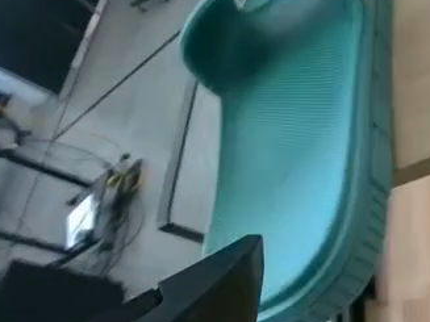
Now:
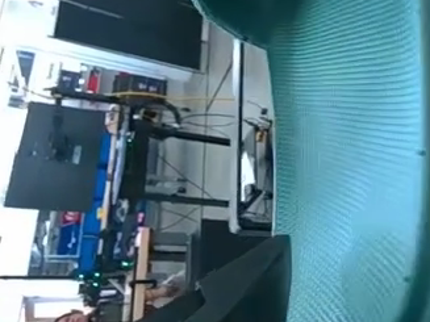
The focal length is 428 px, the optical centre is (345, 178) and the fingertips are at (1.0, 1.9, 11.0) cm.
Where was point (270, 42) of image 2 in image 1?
[226, 97]
